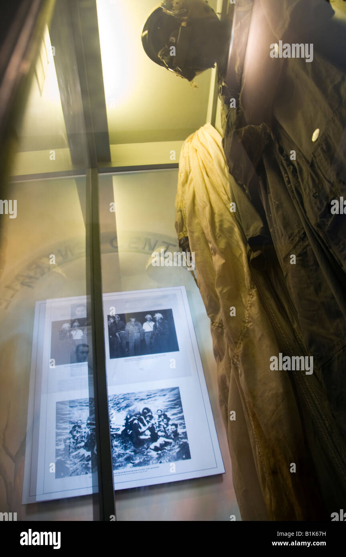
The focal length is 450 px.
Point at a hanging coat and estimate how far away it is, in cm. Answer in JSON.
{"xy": [245, 341], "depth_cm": 77.0}
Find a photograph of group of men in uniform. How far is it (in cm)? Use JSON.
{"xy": [141, 333], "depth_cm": 99.6}
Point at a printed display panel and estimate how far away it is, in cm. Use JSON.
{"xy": [135, 395], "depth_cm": 90.3}
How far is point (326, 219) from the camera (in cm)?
60.0
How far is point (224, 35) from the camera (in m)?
0.898
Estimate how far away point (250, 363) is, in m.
0.750
